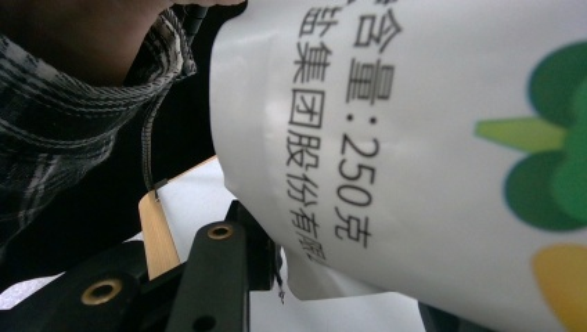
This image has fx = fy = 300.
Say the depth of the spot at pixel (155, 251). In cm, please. 32.4 cm
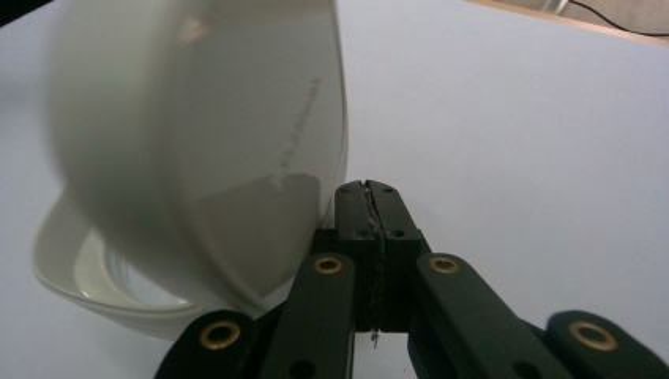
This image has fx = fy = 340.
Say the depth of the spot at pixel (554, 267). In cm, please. 19.6 cm
